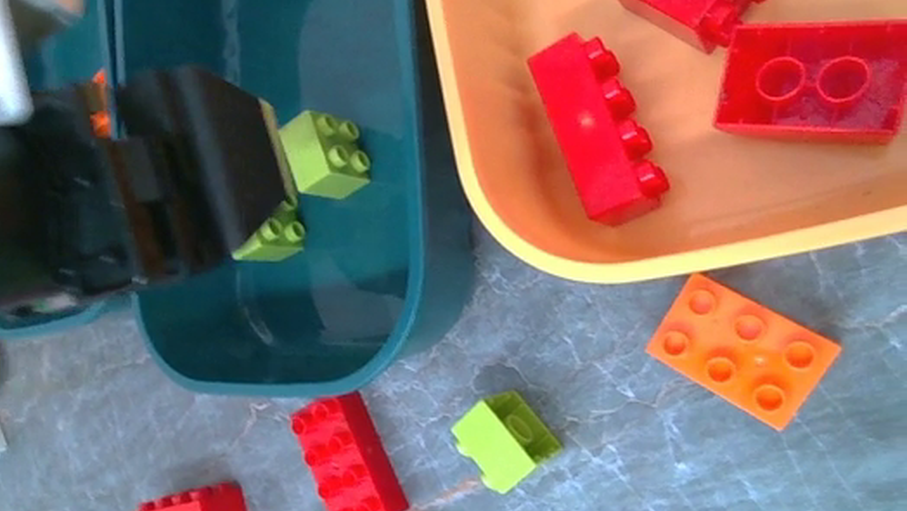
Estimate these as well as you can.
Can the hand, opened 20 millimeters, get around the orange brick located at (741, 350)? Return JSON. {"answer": false}
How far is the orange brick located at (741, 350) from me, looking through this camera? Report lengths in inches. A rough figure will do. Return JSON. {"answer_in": 9}
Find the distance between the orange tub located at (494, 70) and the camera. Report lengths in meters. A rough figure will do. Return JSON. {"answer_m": 0.25}
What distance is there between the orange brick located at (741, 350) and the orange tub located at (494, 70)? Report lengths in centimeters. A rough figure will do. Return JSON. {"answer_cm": 13}
